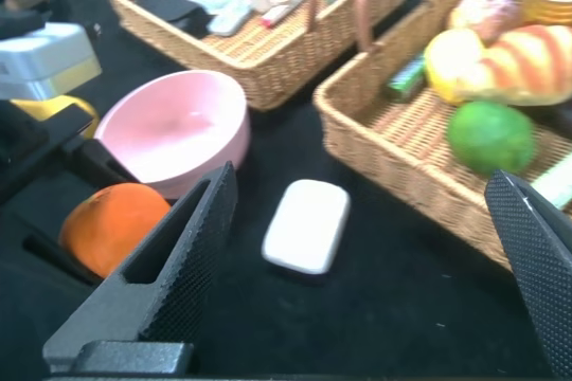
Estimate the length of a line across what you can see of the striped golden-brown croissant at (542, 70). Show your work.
Physical size ≈ 6.7 cm
Edges: (542, 25), (542, 105)
Size in pixels = 105 - 25 = 80 px
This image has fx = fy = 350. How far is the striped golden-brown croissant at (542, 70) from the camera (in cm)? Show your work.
Depth = focal length · physical size / size in pixels = 350 · 6.7 / 80 = 29.3 cm
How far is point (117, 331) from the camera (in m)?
0.07
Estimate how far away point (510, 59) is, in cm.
29.4
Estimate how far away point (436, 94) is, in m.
0.40
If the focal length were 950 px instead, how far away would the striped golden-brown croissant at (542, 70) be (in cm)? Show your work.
Depth = focal length · physical size / size in pixels = 950 · 6.7 / 80 = 79.6 cm
